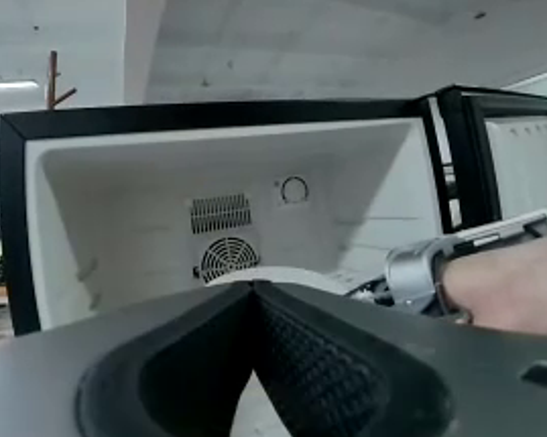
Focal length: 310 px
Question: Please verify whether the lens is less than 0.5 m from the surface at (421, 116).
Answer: yes

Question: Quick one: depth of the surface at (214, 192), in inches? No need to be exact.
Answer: 17 in

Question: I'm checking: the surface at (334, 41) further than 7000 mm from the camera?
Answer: no

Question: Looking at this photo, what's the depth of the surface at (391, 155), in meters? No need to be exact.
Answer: 0.35 m

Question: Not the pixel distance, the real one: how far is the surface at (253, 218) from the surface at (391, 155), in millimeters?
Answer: 209 mm

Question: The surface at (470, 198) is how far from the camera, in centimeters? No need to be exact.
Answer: 29 cm

